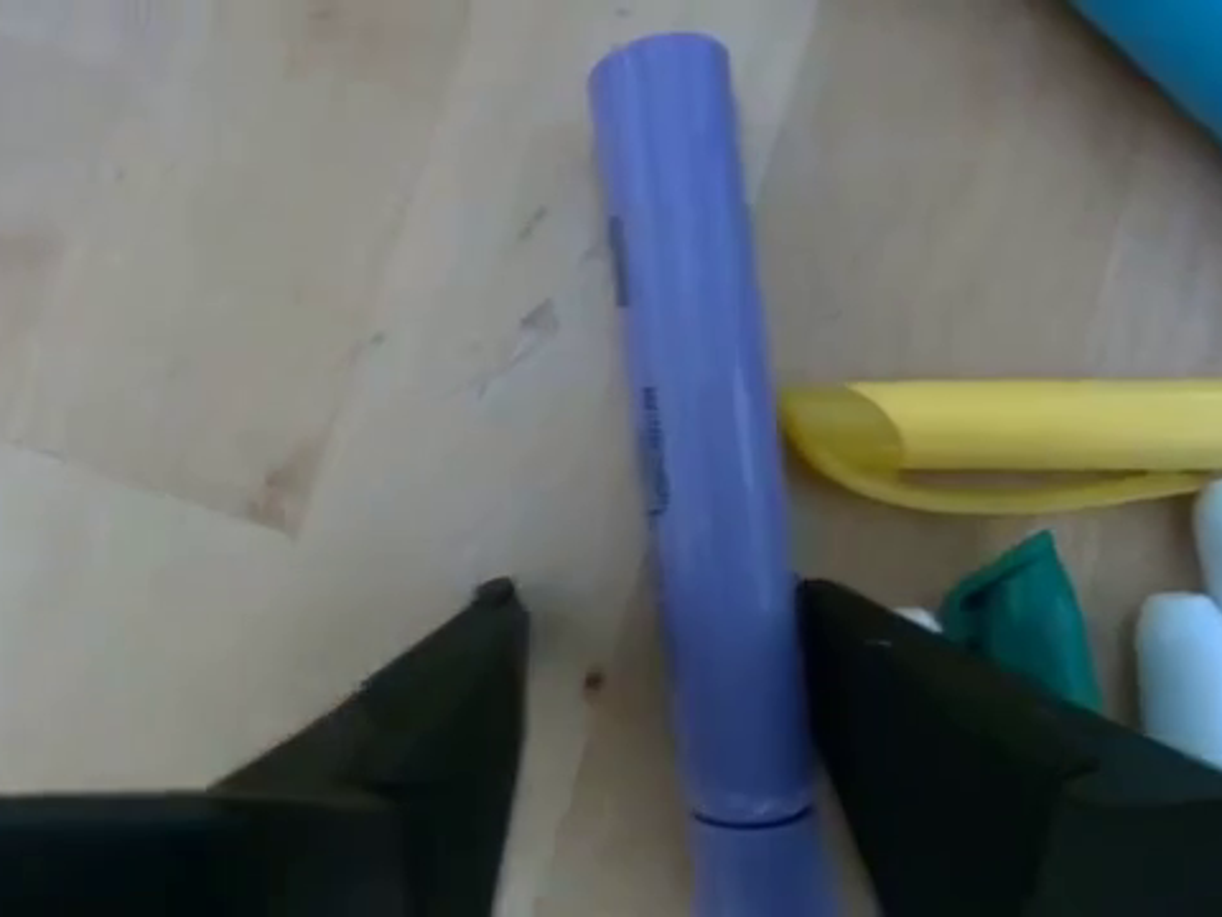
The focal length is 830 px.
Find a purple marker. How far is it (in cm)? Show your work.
Position in the image: (660, 85)
Edge pixels: (648, 487), (779, 470)
Apparent size = √((779 − 648)² + (487 − 470)²) = 132 px
Actual size ≈ 1.5 cm
Distance = focal length × actual size ÷ apparent size = 830 × 1.5 ÷ 132 = 9.4 cm
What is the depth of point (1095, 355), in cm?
10.1
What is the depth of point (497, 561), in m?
0.105
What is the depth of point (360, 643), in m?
0.106
